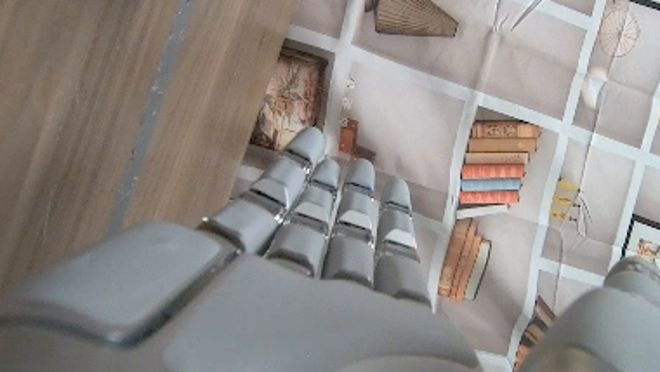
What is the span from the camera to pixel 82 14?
0.696 feet

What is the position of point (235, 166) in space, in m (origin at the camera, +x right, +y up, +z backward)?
(-0.119, 0.024, -0.541)

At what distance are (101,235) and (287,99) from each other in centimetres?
31.9

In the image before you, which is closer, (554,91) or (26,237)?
(26,237)

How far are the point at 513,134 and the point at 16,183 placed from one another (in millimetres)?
545

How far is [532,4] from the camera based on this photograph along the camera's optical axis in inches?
20.71

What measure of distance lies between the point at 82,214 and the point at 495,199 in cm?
49.5

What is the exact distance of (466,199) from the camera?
55.4 centimetres

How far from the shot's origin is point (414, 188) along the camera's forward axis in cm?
55.6

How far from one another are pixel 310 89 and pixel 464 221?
286mm

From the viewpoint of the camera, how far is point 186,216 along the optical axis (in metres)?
0.436

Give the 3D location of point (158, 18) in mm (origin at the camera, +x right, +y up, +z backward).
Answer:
(-104, 98, -269)

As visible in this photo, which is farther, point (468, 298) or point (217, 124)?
point (468, 298)

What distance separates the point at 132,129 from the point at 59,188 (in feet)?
0.196

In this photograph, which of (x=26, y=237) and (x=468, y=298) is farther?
(x=468, y=298)

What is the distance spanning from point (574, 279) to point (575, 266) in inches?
0.73

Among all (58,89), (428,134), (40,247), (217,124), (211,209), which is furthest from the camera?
(428,134)

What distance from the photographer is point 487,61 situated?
540 millimetres

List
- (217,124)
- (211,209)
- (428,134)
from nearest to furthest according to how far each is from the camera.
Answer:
(217,124) < (211,209) < (428,134)

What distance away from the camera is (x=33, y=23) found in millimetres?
190

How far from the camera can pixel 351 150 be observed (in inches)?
22.00

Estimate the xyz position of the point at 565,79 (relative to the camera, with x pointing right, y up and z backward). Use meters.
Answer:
(0.357, 0.151, -0.532)

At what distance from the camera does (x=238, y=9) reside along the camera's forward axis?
1.245 ft
